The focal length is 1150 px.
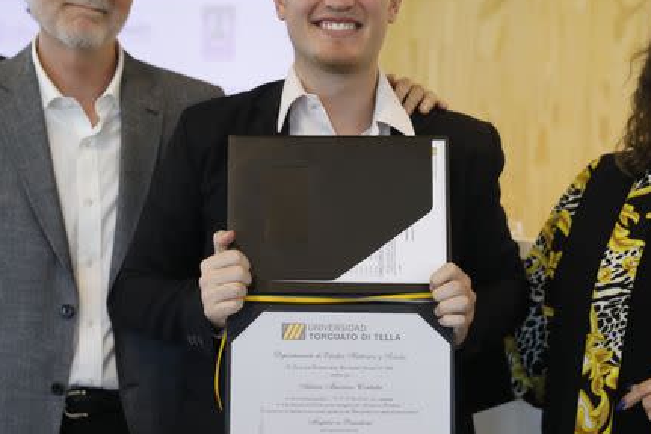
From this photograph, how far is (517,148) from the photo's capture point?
15.0 ft

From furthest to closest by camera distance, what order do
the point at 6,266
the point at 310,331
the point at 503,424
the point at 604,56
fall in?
the point at 604,56, the point at 503,424, the point at 6,266, the point at 310,331

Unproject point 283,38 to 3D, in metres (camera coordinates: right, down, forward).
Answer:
(-0.15, -0.62, 4.05)

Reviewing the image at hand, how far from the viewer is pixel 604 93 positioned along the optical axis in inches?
176

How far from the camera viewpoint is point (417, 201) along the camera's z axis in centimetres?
154

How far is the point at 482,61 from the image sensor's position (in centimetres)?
466

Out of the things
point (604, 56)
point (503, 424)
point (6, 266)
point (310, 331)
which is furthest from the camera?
point (604, 56)

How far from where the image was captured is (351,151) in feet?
5.10

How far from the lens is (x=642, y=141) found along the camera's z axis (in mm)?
1824

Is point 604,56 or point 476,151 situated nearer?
point 476,151

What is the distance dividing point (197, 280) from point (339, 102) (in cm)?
33

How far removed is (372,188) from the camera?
1.55 metres

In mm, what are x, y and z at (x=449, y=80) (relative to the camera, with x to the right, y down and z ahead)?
(509, -558, 4720)

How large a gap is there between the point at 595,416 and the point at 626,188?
0.36 metres

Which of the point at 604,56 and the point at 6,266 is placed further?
the point at 604,56

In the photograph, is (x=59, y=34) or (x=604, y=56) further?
(x=604, y=56)

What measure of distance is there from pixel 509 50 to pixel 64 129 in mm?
2972

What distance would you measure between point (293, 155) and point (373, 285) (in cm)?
21

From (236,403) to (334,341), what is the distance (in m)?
0.15

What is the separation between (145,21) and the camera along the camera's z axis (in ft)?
14.0

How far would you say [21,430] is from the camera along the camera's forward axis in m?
1.81

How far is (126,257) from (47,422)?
11.8 inches

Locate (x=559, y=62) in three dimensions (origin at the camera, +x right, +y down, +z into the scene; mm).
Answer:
(923, -607, 4523)
